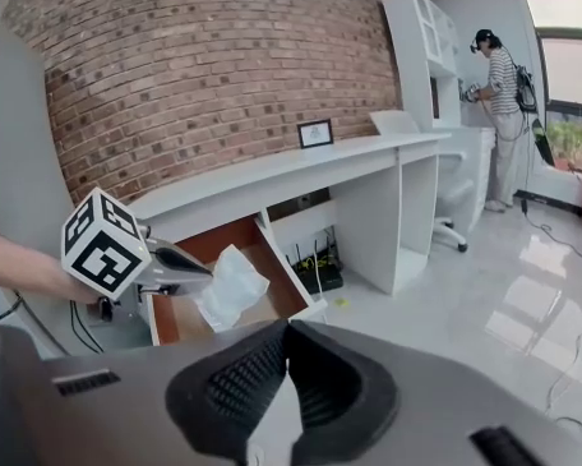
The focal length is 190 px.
Camera distance of point (x=157, y=331)? I need it in mm. Leave out the unit.

298

Give a pixel on the long white tabletop, and its distance along the optical axis in mm.

(x=300, y=164), 387 millimetres

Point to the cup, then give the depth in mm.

cup not visible

